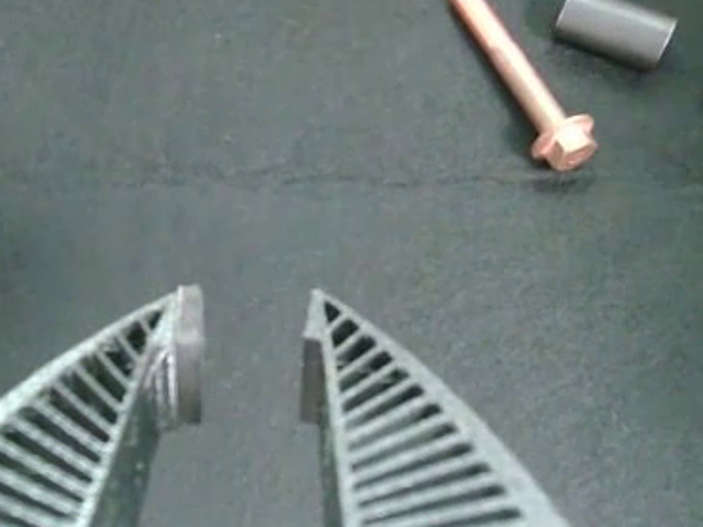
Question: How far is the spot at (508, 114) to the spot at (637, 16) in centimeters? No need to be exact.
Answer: 5

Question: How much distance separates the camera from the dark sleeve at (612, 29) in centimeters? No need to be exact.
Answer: 28

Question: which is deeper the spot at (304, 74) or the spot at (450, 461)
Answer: spot at (304, 74)

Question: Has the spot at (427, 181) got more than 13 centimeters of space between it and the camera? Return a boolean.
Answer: True

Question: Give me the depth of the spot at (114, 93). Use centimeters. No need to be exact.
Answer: 30

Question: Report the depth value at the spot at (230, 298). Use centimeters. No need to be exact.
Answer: 27

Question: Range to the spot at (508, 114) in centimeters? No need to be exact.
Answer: 29

